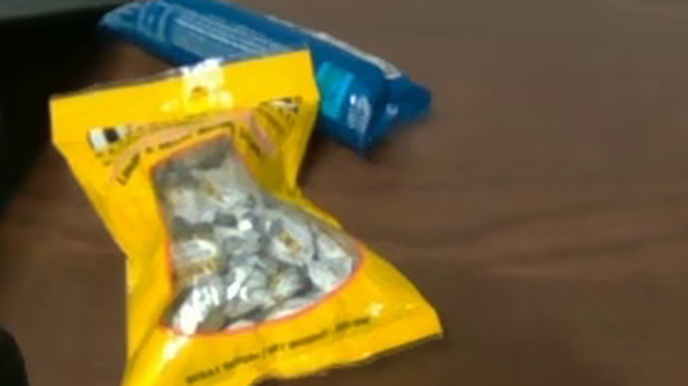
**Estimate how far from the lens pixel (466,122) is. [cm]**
40.9 cm

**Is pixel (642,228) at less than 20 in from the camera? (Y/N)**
Y

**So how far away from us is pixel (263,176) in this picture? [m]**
0.333 m

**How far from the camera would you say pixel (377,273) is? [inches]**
11.5 in

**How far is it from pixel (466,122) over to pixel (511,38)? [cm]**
9.4 cm

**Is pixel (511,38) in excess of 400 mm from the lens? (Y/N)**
Y

